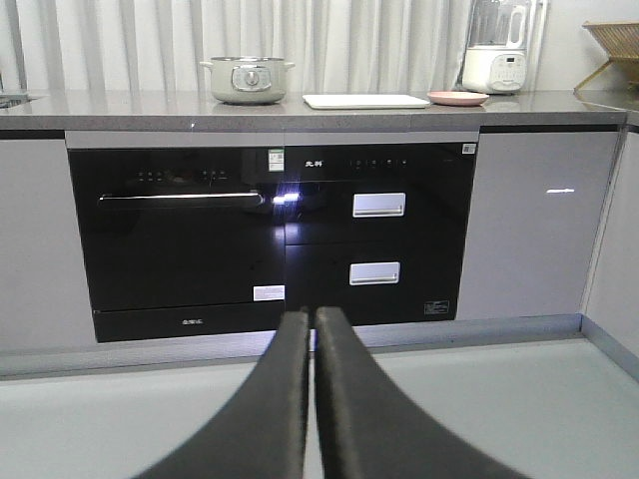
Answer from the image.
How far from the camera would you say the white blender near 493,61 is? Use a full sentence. In camera coordinates, the white blender near 493,61 has a depth of 1.82 metres.
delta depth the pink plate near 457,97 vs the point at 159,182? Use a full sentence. The pink plate near 457,97 is farther from the camera than the point at 159,182 by 0.23 metres.
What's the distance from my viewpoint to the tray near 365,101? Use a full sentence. The distance from the camera to the tray near 365,101 is 1.63 metres.
